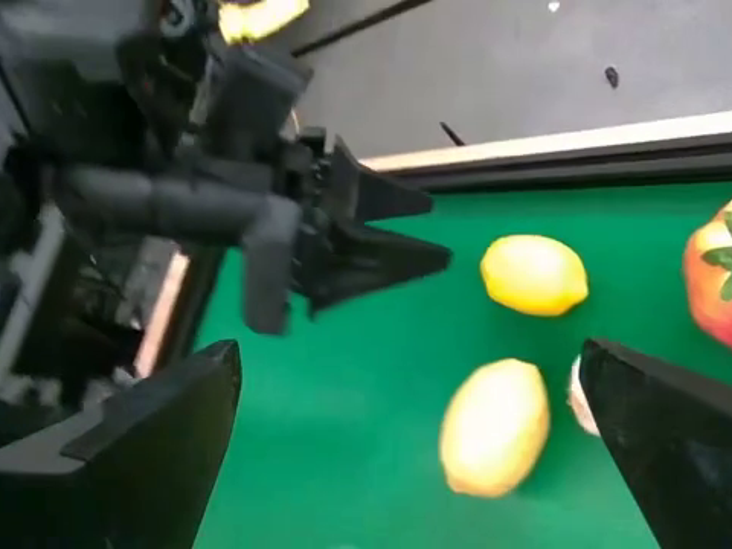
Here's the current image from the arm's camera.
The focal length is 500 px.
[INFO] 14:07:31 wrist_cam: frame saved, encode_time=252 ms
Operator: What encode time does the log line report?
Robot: The log line reports an encode time of 252 ms.
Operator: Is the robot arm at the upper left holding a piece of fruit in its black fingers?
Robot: No, its black fingers are empty.
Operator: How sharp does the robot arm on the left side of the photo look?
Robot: Blurry.
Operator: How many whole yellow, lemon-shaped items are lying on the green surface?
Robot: Two.
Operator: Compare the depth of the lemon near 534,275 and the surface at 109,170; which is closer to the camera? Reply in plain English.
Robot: Going with the surface at 109,170.
